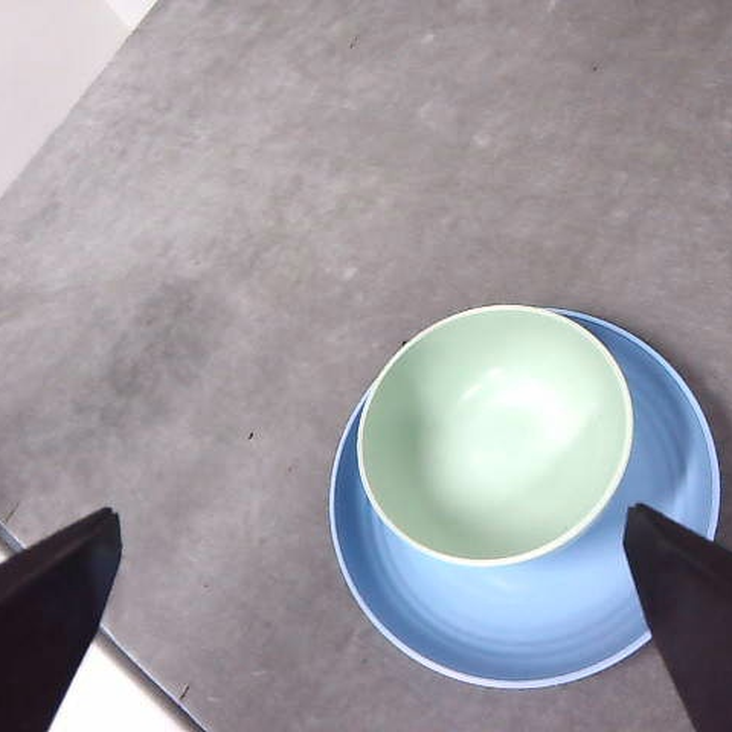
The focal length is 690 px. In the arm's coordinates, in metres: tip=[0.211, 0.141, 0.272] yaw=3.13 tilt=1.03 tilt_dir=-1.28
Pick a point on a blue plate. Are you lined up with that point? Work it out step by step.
Blue plate: pixel (554, 618)
Where the gripper would land if lowered straight down: (617, 708)
Offset right in the picture ≈ -0.020 m
Offset up in the picture ≈ 0.039 m
Picture right, in the arm's axes = (cos(yaw), sin(yaw)) = (cos(3.13), sin(3.13)) = (-1.000, 0.012)
Picture up, in the arm's axes = (-sin(yaw), cos(yaw)) = (-0.012, -1.000)
Move = offset right * picture right + offset up * picture up = -0.020 * (-1.000, 0.012) + 0.039 * (-0.012, -1.000) = (0.020, -0.039) m
Goal = tip + move = (0.211, 0.141) + (0.020, -0.039) = (0.231, 0.102) m
Distance to move = sqrt(0.020^2 + (-0.039)^2) = 0.044 m
Lined up (within 0.02 m)? 0.044 >= 0.02, so no
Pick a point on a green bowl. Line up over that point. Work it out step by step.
Green bowl: pixel (497, 420)
Where the gripper would land if lowered straight down: (617, 708)
Offset right in the picture ≈ -0.036 m
Offset up in the picture ≈ 0.149 m
Picture right, in the arm's axes = (cos(yaw), sin(yaw)) = (cos(3.13), sin(3.13)) = (-1.000, 0.012)
Picture up, in the arm's axes = (-sin(yaw), cos(yaw)) = (-0.012, -1.000)
Move = offset right * picture right + offset up * picture up = -0.036 * (-1.000, 0.012) + 0.149 * (-0.012, -1.000) = (0.034, -0.149) m
Goal = tip + move = (0.211, 0.141) + (0.034, -0.149) = (0.245, -0.008) m
Distance to move = sqrt(0.034^2 + (-0.149)^2) = 0.153 m
Lined up before the move (within 0.02 m)? 0.153 >= 0.02, so no
